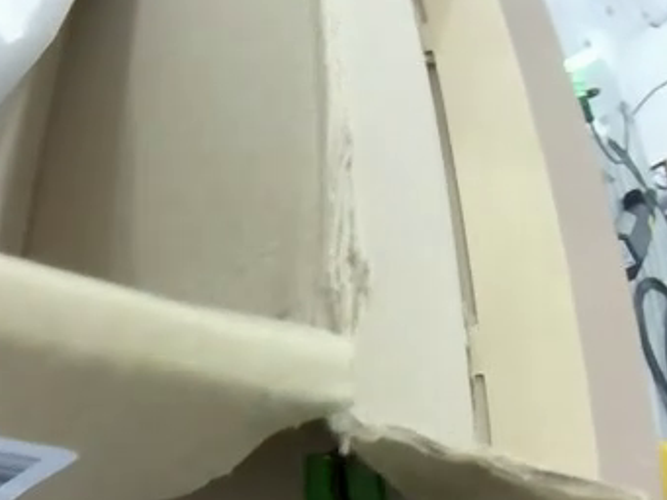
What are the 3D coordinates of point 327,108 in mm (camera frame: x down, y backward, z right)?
(-16, -79, 0)

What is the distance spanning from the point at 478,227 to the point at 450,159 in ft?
0.129

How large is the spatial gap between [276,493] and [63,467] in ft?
0.442

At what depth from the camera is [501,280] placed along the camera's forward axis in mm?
288

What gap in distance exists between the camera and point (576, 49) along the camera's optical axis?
0.727m

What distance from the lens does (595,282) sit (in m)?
0.400

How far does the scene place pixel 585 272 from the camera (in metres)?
0.396

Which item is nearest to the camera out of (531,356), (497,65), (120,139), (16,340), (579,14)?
(16,340)

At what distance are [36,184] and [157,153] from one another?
0.081 meters

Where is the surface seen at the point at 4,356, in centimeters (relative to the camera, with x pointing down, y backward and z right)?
(0.8, -4.9, -2.5)

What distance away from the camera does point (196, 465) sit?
71 millimetres

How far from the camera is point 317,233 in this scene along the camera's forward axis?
7.2 centimetres

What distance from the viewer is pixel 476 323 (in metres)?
0.284

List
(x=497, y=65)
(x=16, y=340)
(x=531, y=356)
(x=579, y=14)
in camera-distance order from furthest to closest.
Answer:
(x=579, y=14) > (x=497, y=65) > (x=531, y=356) > (x=16, y=340)

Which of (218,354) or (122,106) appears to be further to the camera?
(122,106)

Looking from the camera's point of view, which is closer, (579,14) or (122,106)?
(122,106)

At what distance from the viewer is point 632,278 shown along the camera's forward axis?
2.394 feet

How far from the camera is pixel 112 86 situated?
14.7cm

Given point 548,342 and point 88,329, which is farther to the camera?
point 548,342

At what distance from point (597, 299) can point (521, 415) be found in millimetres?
159

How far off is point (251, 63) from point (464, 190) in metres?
0.223

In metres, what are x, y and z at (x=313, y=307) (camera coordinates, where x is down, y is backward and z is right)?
(0.006, -0.069, -0.002)

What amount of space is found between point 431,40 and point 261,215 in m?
0.298
